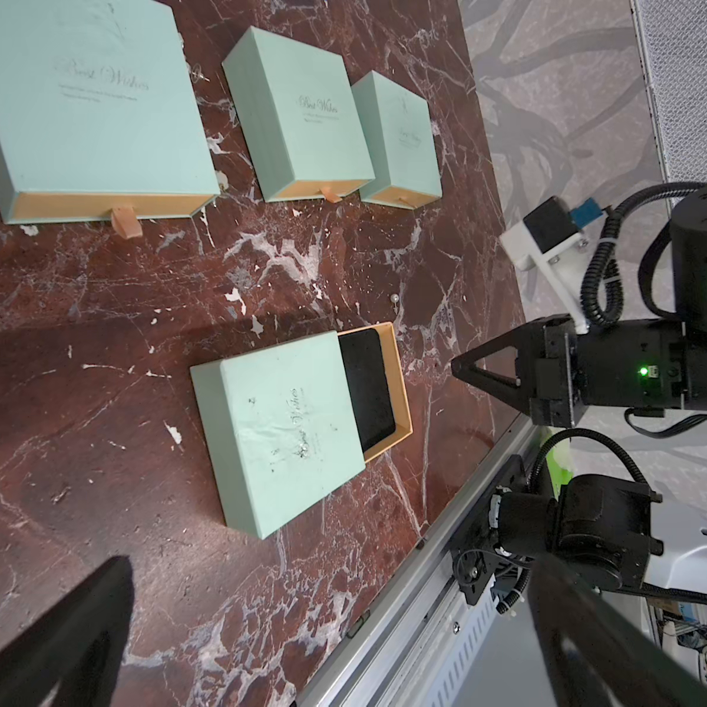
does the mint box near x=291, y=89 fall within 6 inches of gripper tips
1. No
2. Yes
1

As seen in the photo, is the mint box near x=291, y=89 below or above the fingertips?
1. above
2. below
1

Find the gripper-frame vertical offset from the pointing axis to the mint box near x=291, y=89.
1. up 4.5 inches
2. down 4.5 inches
1

